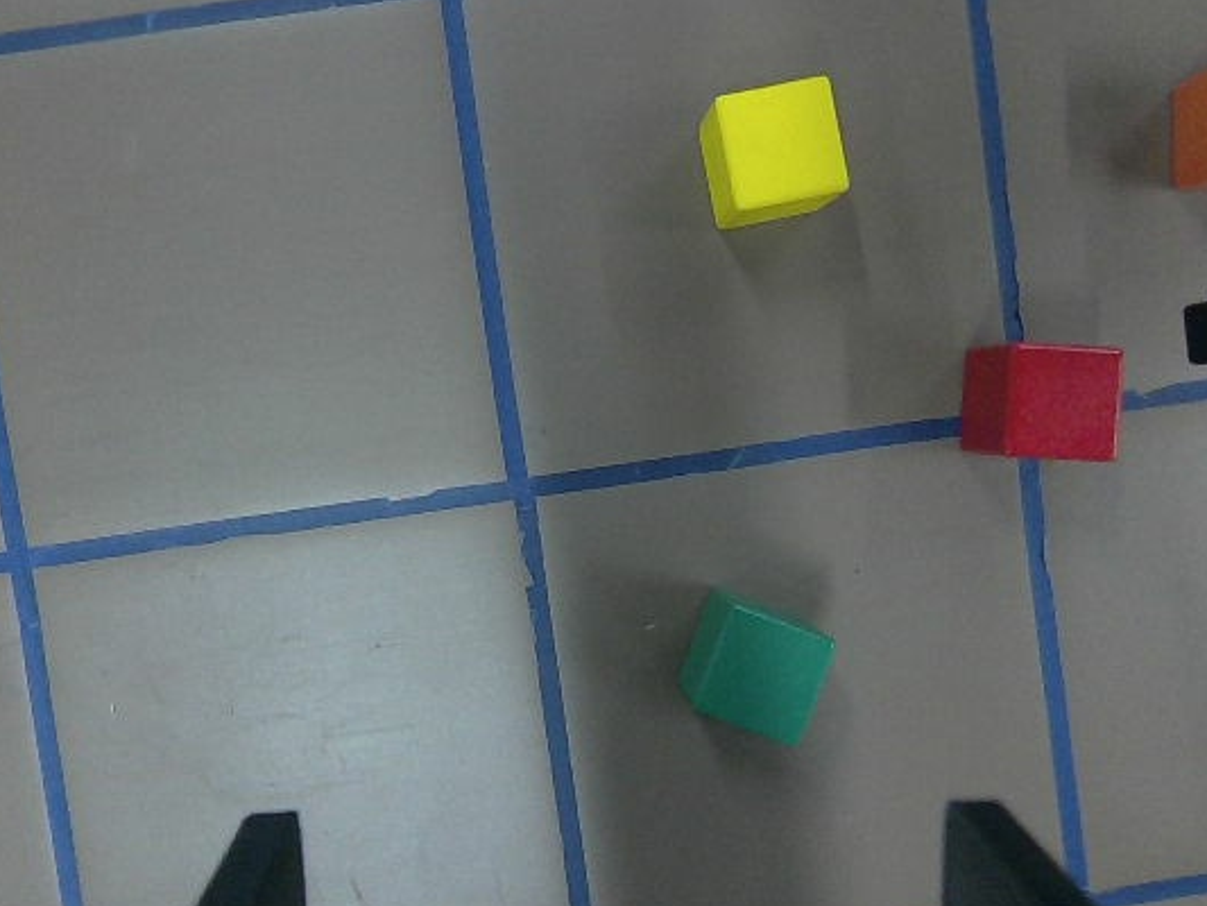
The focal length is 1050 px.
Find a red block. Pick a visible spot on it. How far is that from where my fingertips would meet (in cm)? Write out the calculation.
Where the fingertips would meet: pixel (615, 829), depth ≈ 16.0 cm
Red block: pixel (1042, 402), depth ≈ 45.1 cm
Forward = object depth − fingertip depth = 45.1 − 16.0 = 29.1 cm
Right of the fingertips ≈ 20.6 cm
Down from the fingertips ≈ -7.9 cm
Straight-line distance = √(forward² + right² + down²) = √(29.1² + 20.6² + (-7.9)²) = 36.5 cm
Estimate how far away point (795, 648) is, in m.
0.449
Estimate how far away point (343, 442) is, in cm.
49.6
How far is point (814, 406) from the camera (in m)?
0.499
